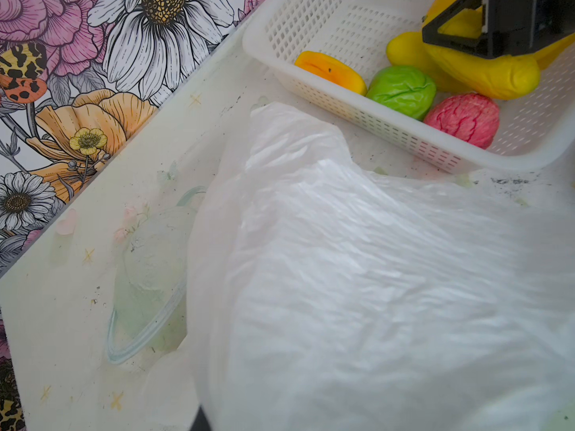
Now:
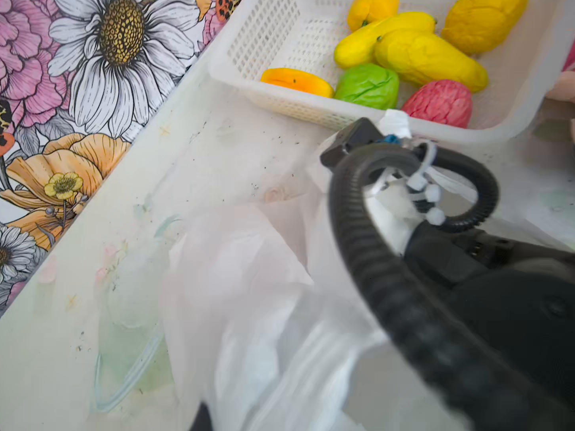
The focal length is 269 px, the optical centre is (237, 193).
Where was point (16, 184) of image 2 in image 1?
[43, 132]
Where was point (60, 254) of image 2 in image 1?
[79, 208]
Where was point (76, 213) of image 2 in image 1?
[96, 171]
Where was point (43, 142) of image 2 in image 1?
[74, 94]
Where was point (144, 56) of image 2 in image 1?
[183, 17]
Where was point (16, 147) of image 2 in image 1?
[47, 96]
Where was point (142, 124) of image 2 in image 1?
[172, 89]
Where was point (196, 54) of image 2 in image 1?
[235, 23]
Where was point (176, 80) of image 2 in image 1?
[211, 48]
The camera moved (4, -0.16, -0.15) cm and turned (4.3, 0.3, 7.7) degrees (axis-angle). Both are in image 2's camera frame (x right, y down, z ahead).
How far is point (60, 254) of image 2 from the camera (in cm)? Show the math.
Match in image 1: (79, 208)
Lens distortion: small
Without the rotation = (79, 208) rotated by (-4.3, -0.3, -7.7) degrees = (80, 250)
Parallax in x = 80 - 60 = 20 px
Pixels from centre = 80 - 237 = -157 px
Depth = (focal length * move right - pixels from centre * move ahead) / parallax = (269 * 4 - (-157) * (-0.15)) / 20 = (1076 - 23.55) / 20 = 1052.45 / 20 = 52.6 cm
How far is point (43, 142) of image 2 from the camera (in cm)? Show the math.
Match in image 1: (74, 94)
Lens distortion: small, but non-square pixels can throw off triangulation
Depth: about 46.5 cm
